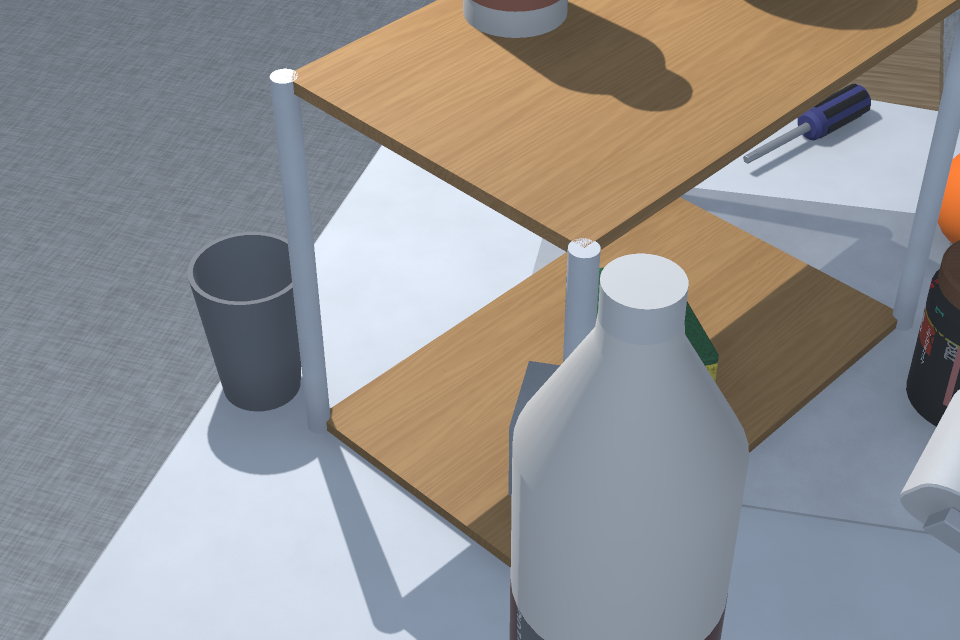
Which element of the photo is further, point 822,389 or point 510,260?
point 510,260

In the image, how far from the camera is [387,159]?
1.116 metres

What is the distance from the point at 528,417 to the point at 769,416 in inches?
14.45

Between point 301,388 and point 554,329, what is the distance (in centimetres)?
16.2

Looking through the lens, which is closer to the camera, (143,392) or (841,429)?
(841,429)

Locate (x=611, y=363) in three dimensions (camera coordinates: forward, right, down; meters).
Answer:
(0.525, 0.045, 0.015)

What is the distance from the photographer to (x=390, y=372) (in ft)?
3.043

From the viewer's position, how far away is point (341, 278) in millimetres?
1011

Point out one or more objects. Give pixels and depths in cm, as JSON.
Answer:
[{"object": "screwdriver", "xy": [822, 118], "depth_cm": 111.6}]

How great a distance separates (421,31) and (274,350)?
0.214 metres

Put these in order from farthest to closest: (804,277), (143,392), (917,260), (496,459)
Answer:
(143,392) → (804,277) → (917,260) → (496,459)

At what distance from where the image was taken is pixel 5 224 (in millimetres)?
2598

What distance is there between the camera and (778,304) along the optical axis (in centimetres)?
97.5

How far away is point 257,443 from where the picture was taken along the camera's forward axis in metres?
0.895

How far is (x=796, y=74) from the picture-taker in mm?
746

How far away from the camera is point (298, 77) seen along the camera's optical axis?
746mm

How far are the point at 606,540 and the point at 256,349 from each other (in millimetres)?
383

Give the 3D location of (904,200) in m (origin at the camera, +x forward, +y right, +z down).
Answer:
(1.075, 0.300, -0.084)
